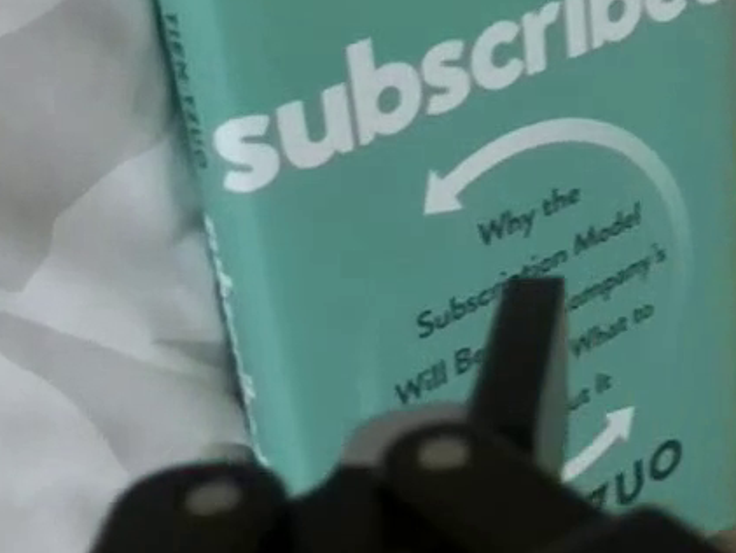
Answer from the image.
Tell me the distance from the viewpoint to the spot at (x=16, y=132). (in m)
The spot at (x=16, y=132) sits about 0.283 m away.
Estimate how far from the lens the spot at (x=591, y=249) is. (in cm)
Estimated at 35.5 cm.
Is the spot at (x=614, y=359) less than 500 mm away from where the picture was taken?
yes
